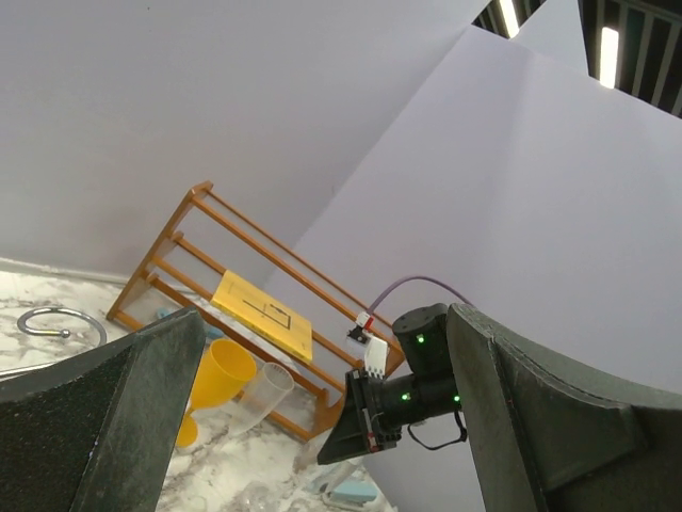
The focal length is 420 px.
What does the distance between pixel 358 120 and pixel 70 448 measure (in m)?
1.021

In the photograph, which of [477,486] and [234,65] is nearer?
[234,65]

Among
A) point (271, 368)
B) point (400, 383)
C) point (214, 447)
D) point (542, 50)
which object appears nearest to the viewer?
point (400, 383)

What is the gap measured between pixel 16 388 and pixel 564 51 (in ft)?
4.929

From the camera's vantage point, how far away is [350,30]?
0.838 m

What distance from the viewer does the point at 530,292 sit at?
84.4 cm

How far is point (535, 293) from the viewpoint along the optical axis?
838 millimetres

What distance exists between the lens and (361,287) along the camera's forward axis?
3.535ft

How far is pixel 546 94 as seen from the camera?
0.878 meters

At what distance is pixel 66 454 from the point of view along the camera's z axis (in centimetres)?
7.5

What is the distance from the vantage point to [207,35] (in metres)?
0.686

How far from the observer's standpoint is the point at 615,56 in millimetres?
2676

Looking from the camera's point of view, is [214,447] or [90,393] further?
[214,447]

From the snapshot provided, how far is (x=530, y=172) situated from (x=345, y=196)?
0.470 metres

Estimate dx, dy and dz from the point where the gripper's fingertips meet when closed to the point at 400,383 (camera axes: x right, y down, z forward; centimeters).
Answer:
(7.4, 12.9, 35.5)

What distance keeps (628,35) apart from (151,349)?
10.685 ft

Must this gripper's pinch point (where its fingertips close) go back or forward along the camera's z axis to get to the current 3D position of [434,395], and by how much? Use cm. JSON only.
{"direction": "forward", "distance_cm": 32.9}

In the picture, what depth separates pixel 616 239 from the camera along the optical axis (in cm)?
76.9

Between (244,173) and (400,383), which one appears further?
(244,173)

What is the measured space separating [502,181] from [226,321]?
717 mm

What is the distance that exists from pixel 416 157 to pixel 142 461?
1.011 metres

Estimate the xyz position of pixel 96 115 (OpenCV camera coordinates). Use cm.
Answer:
(-40.1, -23.5, 66.7)

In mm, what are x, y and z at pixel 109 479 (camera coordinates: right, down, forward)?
(-51, 47, 89)

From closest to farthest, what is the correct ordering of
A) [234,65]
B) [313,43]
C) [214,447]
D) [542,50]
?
[214,447] → [234,65] → [313,43] → [542,50]

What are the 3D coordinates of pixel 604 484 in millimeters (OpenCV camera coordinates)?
(40, 34, 63)

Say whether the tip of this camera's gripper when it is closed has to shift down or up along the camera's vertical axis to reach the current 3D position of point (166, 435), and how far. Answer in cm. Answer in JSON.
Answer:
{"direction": "down", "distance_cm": 3.1}

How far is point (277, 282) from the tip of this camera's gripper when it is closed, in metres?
1.096
